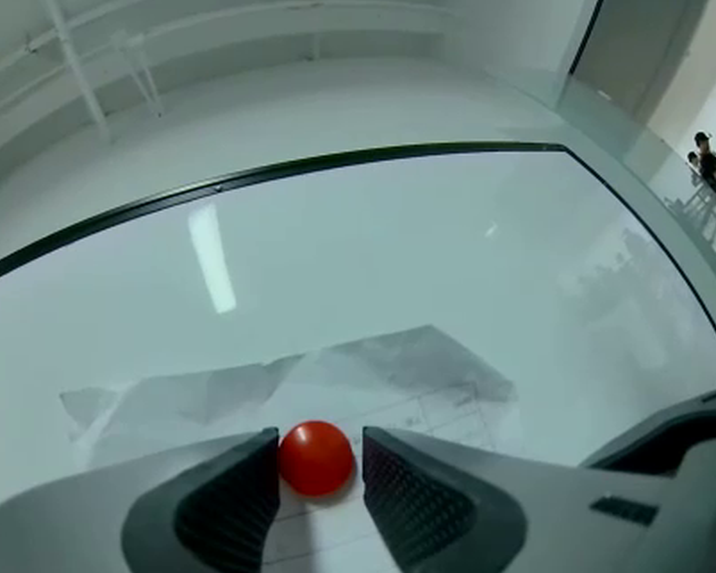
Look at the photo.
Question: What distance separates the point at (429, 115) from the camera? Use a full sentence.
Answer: Relative to the camera, the point at (429, 115) sits at a depth of 108.9 cm.

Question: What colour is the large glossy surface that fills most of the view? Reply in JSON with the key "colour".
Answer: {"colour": "white"}

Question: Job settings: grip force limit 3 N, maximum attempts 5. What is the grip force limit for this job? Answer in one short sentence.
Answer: The grip force limit is 3 N.

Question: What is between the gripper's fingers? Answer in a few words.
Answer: A round red object

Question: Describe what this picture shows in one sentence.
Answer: A gripper with two dark fingers has a round red object between them, in front of a glossy white surface with a dark edge and a pale sheet with printed lines.

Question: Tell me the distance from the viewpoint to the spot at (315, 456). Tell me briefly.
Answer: The spot at (315, 456) is at a depth of 9.1 cm.

